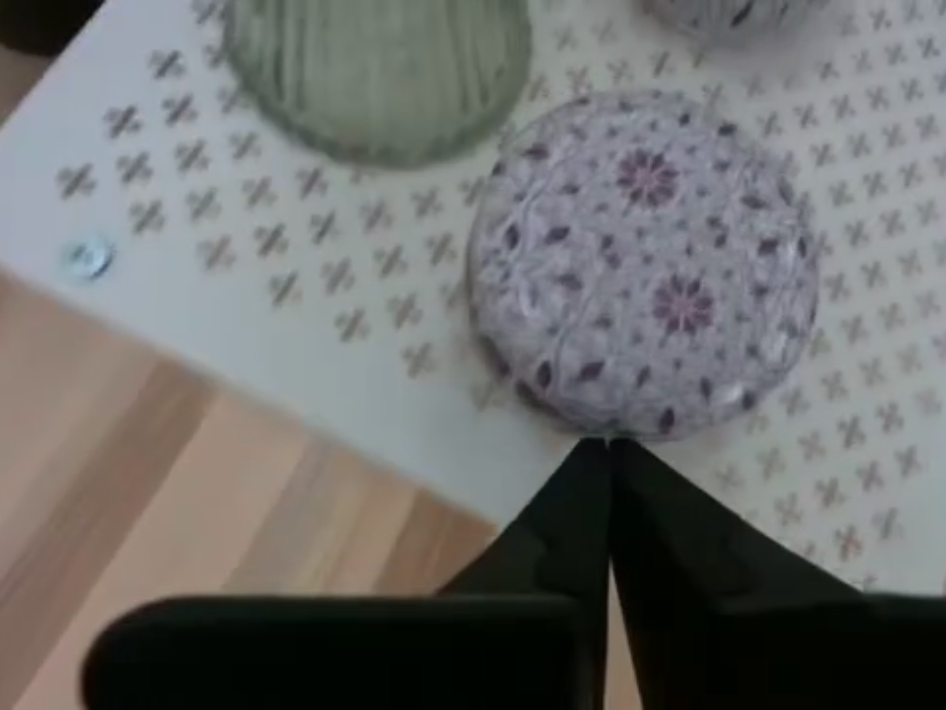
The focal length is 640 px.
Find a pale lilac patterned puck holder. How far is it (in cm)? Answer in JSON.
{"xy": [645, 259], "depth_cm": 11.2}
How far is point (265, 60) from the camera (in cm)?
13.8
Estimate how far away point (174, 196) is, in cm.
13.2
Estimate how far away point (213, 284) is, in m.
0.129
